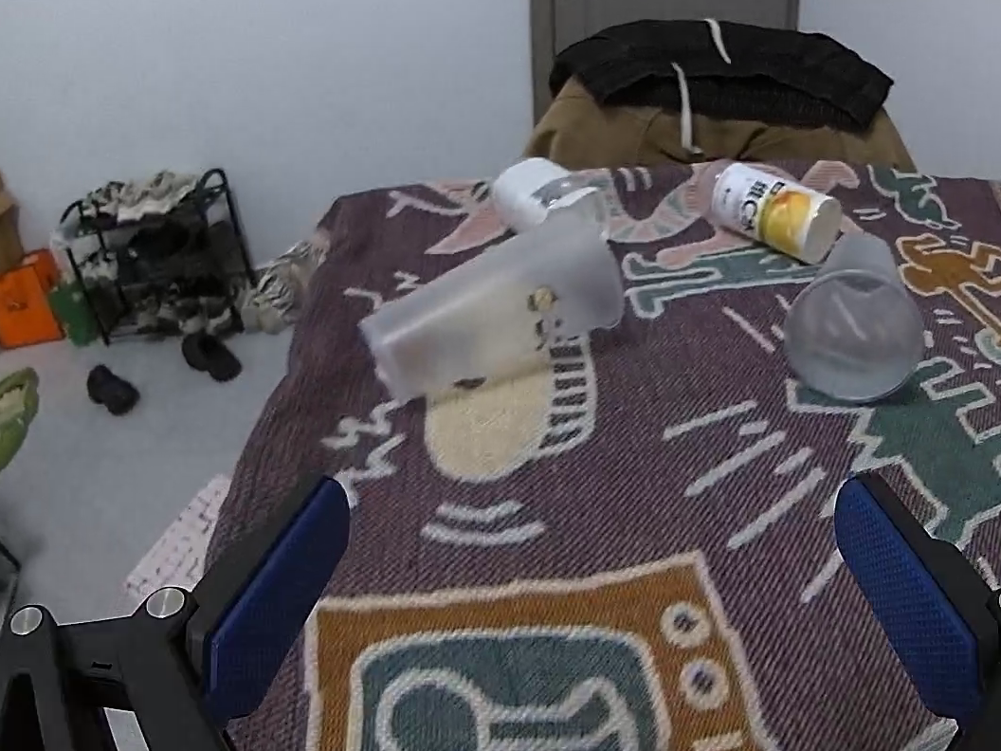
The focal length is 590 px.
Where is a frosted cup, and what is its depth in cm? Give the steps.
Position in the image: (494, 302)
Endpoints: (378, 378), (611, 254)
Span in pixels = √((611 − 378)² + (378 − 254)²) = 264 px
True span ≈ 15.9 cm
Depth = focal length × true span ÷ span in pixels = 590 × 15.9 ÷ 264 = 35.5 cm
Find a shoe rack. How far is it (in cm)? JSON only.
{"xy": [157, 255], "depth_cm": 147.0}
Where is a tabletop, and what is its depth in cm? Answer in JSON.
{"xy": [773, 502], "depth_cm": 27.8}
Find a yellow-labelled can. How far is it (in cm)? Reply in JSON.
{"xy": [778, 210], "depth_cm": 47.4}
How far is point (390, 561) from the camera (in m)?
0.246
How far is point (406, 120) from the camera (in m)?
1.672
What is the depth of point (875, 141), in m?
0.722
